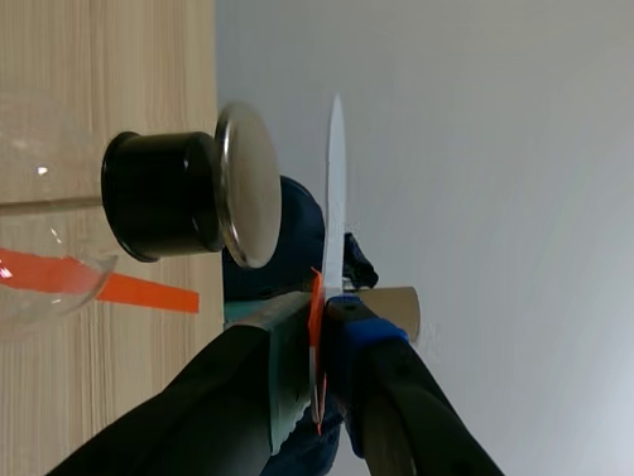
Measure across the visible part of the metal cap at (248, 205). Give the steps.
Actual span ~ 4.7 cm
Edges: (245, 103), (251, 266)
Span in pixels = sqrt((251 - 245)**2 + (266 - 103)**2) = 163 px
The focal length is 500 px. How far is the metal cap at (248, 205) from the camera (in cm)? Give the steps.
Distance from the camera = focal length * actual span / span in pixels = 500 * 4.7 / 163 = 14.4 cm
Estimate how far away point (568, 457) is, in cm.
159.4
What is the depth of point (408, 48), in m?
0.909
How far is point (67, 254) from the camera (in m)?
0.287
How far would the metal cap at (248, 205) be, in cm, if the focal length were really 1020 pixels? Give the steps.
Distance from the camera = focal length * actual span / span in pixels = 1020 * 4.7 / 163 = 29.4 cm
